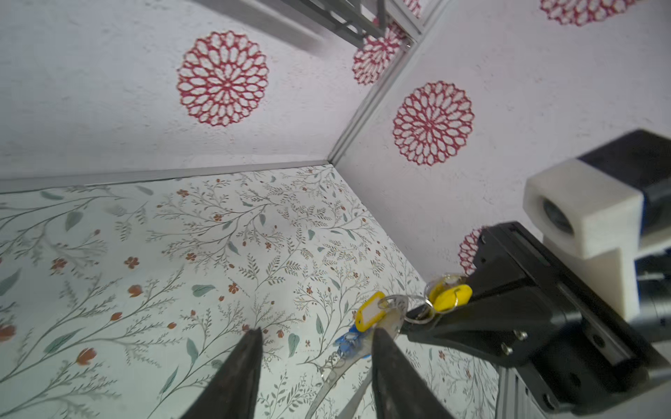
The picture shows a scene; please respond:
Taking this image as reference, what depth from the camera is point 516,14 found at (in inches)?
20.14

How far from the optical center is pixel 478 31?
1.828ft

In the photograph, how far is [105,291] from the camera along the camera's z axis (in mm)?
293

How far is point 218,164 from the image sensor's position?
55.3cm

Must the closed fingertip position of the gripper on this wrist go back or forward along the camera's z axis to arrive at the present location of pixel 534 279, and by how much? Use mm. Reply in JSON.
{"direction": "forward", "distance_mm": 50}

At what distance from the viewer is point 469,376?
1.743ft

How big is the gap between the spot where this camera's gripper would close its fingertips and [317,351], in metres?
0.34

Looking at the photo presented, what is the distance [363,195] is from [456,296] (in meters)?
0.70

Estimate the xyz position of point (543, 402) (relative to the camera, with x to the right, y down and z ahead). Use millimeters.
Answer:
(145, 115, 149)

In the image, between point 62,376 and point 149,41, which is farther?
point 149,41

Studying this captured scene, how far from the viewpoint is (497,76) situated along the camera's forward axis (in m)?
0.55

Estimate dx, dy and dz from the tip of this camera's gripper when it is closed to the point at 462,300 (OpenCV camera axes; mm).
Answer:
(92, 3, 51)

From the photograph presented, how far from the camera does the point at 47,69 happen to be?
11.01 inches

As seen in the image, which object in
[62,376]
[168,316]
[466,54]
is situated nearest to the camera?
[62,376]

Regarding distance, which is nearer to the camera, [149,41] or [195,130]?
[149,41]

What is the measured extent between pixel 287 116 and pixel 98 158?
37.5 cm

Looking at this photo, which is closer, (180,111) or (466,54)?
(180,111)

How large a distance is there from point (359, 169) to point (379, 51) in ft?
1.10

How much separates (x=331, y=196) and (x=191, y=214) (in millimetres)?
383

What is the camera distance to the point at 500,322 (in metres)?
0.14

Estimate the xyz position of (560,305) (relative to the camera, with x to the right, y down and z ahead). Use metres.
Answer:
(0.137, 0.051, 0.131)

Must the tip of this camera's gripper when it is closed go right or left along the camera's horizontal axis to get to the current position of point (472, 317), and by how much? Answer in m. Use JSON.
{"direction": "right", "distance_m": 0.099}

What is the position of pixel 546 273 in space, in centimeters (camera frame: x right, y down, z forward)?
(14.4, 3.9, 14.6)

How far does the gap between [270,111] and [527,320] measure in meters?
0.54

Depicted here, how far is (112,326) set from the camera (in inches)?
10.89

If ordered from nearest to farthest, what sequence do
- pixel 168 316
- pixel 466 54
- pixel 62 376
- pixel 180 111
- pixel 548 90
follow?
pixel 62 376, pixel 168 316, pixel 180 111, pixel 548 90, pixel 466 54

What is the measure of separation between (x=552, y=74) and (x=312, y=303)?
0.66 metres
